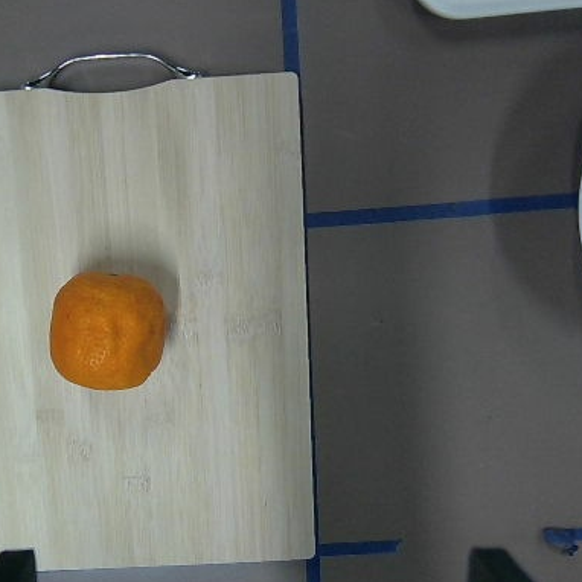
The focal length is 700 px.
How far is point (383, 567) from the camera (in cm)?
51.0
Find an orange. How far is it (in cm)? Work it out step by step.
Location: (107, 332)
Opposite edges: (102, 391), (115, 274)
Size in pixels = sqrt((115 - 102)^2 + (391 - 274)^2) = 118 px
True size ≈ 7.1 cm
Distance = focal length * true size / size in pixels = 700 * 7.1 / 118 = 42.1 cm
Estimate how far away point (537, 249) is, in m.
0.467
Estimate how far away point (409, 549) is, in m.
0.507
